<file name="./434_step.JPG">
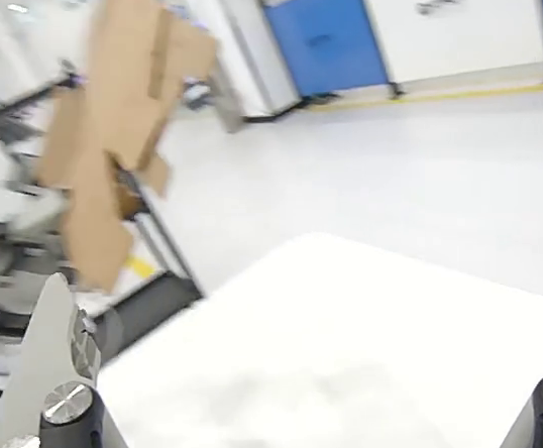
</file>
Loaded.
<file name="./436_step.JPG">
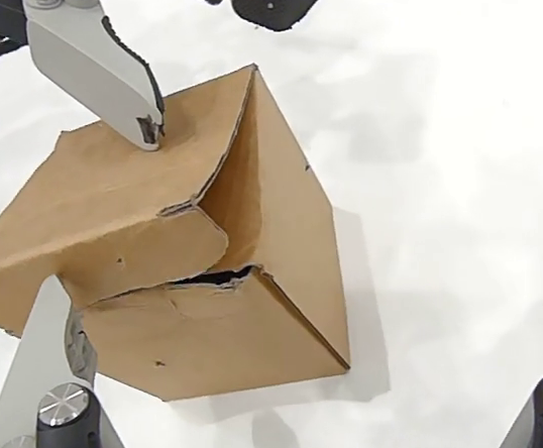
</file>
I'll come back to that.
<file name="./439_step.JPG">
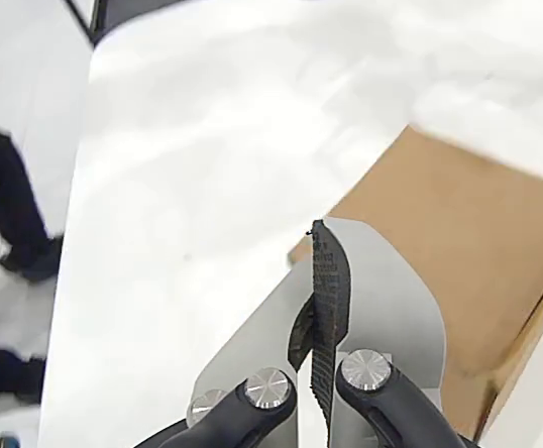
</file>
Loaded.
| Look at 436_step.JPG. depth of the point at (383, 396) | 0.17 m |
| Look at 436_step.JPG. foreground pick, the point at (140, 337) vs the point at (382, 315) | The point at (140, 337) |
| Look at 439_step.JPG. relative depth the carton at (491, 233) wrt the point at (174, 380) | -0.10 m |
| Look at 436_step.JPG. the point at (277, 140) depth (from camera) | 0.16 m |
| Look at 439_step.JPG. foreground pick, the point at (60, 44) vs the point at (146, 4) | The point at (146, 4) |
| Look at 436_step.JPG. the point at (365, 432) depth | 0.17 m |
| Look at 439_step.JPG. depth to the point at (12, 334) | 1.11 m |
